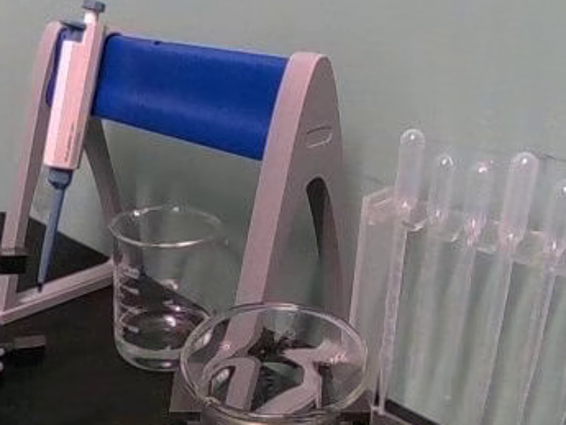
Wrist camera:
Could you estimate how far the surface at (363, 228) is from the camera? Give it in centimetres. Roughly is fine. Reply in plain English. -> The depth of the surface at (363, 228) is 42 cm.
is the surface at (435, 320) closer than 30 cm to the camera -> No
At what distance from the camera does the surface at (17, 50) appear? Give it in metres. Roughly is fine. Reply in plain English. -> The camera is separated from the surface at (17, 50) by 0.78 m.
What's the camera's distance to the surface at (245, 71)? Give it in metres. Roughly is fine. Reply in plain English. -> The surface at (245, 71) sits 0.43 m from the camera.
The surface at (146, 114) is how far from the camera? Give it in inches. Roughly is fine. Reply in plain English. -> The camera is separated from the surface at (146, 114) by 19 in.
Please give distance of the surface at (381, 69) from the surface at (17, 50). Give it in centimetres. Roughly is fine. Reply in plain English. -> Taking depth into account, the surface at (381, 69) and the surface at (17, 50) are 52 cm apart.
